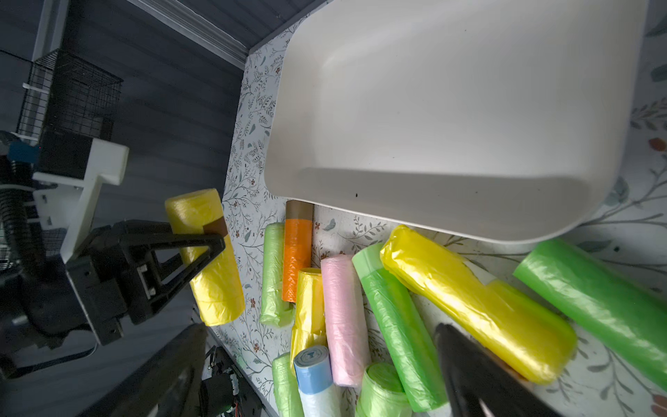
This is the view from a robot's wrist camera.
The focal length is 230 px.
**Range to point (369, 364)?
A) 27.0 centimeters B) 51.8 centimeters C) 14.0 centimeters D) 7.3 centimeters**
A

**Is it point (266, 343) or point (425, 397) that's farther from the camera?
A) point (266, 343) B) point (425, 397)**
A

**is point (430, 67) further away than 14 centimeters from cam
A) Yes B) No**
A

**need distance point (448, 55) to point (194, 60)
A) 65.1 centimeters B) 44.5 centimeters C) 30.4 centimeters**
A

**Camera-to-point (448, 55) range?
A) 26.7 centimeters B) 13.9 centimeters**
A

**I'd like the distance from the camera to point (585, 18).
A) 47.1 centimeters B) 30.2 centimeters C) 19.4 centimeters**
C

**From this vantage point, how far off is point (194, 60)?
A) 32.7 centimeters B) 63.8 centimeters C) 124.8 centimeters D) 243.9 centimeters**
B

**what's the real distance point (266, 343) to point (430, 67)
A) 232.7 centimeters B) 48.7 centimeters C) 106.5 centimeters D) 22.3 centimeters**
B

